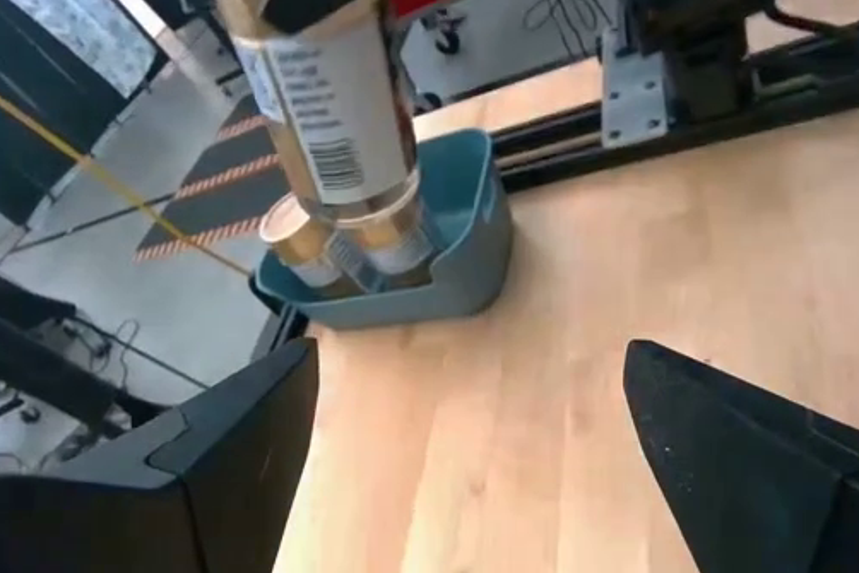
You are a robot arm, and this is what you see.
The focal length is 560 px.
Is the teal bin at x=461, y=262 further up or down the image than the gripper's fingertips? up
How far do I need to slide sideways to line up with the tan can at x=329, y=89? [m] left by 0.042
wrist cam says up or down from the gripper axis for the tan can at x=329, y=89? up
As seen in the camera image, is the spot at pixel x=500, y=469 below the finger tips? yes
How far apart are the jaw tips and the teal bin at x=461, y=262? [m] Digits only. 0.269
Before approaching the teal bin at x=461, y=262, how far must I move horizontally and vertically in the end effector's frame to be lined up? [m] right by 0.014; down by 0.065
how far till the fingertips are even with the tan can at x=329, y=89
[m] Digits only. 0.101
